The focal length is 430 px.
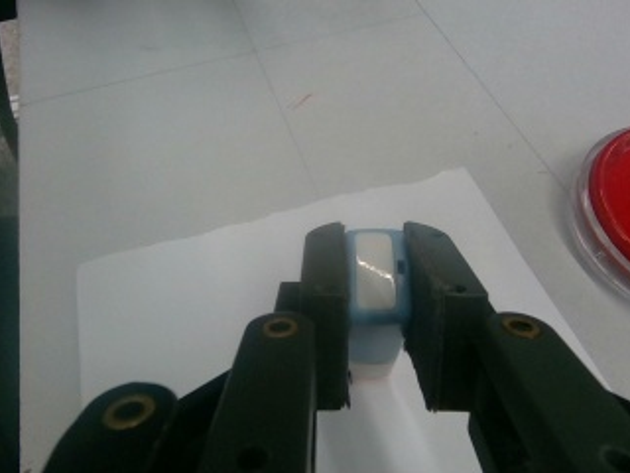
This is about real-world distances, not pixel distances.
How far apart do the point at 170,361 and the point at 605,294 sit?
145 mm

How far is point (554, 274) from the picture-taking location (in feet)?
0.47

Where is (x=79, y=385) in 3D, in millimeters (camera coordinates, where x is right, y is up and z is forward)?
(-71, -45, 133)

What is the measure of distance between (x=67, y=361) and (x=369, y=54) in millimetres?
177

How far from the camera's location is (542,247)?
5.92 inches

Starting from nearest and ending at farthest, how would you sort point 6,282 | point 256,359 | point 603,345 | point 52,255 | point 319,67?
point 256,359 < point 603,345 < point 52,255 < point 319,67 < point 6,282

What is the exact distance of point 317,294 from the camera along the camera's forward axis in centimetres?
6.9

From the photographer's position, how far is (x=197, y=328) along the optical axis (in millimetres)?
139

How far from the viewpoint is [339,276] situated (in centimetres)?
7.3

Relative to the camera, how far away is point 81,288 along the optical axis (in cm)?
14.8

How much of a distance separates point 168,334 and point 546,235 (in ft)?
0.45

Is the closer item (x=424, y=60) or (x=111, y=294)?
(x=111, y=294)

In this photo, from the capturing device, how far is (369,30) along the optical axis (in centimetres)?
21.4

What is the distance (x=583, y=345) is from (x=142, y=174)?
17.0 centimetres

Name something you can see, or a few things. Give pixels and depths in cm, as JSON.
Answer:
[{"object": "blue stamp", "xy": [375, 282], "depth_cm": 7.9}, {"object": "paper", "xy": [215, 286], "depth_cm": 14.6}]

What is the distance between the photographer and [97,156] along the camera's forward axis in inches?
6.99

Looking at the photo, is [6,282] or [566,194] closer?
[566,194]

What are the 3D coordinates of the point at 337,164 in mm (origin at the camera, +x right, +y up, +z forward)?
(9, 29, 172)
